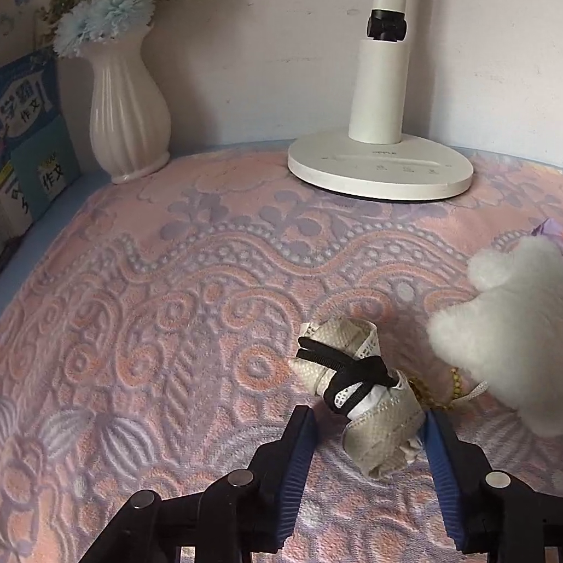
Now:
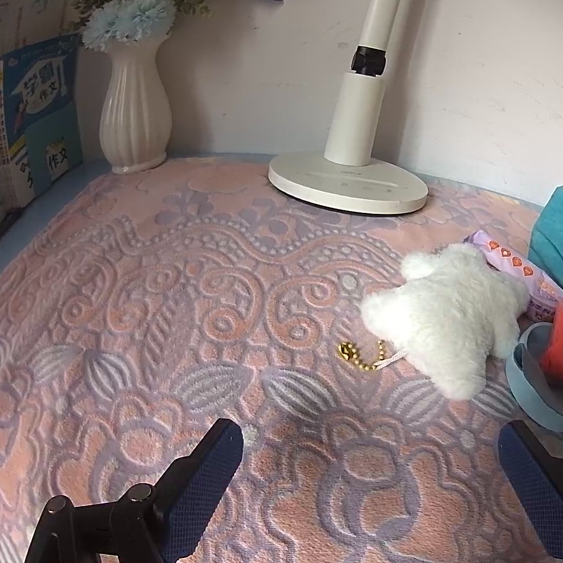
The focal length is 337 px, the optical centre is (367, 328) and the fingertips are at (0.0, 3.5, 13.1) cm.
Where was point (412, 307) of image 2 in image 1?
[494, 328]
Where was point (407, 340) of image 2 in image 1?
[490, 370]
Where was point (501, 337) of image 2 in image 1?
out of view
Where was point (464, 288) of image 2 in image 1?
[552, 298]
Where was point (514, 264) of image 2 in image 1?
out of view
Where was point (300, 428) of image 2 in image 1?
[371, 498]
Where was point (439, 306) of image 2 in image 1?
[526, 324]
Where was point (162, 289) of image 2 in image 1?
[176, 325]
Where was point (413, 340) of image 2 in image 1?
[497, 369]
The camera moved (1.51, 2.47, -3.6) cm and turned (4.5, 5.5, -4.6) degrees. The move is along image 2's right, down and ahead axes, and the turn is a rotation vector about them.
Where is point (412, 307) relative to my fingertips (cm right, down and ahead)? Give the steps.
Same point in image 1: (494, 328)
Lens distortion: small
Corrected for the turn = (494, 328) rotated by (-4.5, -5.5, 4.6) degrees = (457, 363)
Disparity in y = 363 - 307 = 56 px
Pixels from centre = 363 - 328 = 35 px
Depth = (focal length × move down - pixels from centre × move ahead) / disparity = (337 × 2.47 - 35 × (-3.6)) / 56 = (832.39 - (-126)) / 56 = 958.39 / 56 = 17.1 cm
Right of the camera = (x - centre x) × depth / focal length = (412 - 367) × 17.1 / 337 = 2.3 cm
Down from the camera = (y - centre y) × depth / focal length = (307 - 328) × 17.1 / 337 = -1.1 cm
Offset = (right, down, depth) - fingertips = (2.3, -1.1, 17.1) - (0.0, 3.5, 13.1) = (2.3, -4.6, 4.0) cm
Between the fingers? no
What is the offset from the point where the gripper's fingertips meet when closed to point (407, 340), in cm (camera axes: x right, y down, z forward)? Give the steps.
Same point in image 1: (490, 370)
Lens distortion: small
Corrected for the turn = (490, 370) rotated by (-4.5, -5.5, 4.6) degrees = (451, 404)
Disparity in y = 404 - 340 = 64 px
Pixels from centre = 404 - 328 = 76 px
Depth = (focal length × move down - pixels from centre × move ahead) / disparity = (337 × 2.47 - 76 × (-3.6)) / 64 = (832.39 - (-273.6)) / 64 = 1105.99 / 64 = 17.3 cm
Right of the camera = (x - centre x) × depth / focal length = (407 - 367) × 17.3 / 337 = 2.1 cm
Down from the camera = (y - centre y) × depth / focal length = (340 - 328) × 17.3 / 337 = 0.6 cm
Offset = (right, down, depth) - fingertips = (2.1, 0.6, 17.3) - (0.0, 3.5, 13.1) = (2.1, -2.9, 4.2) cm
Between the fingers? no
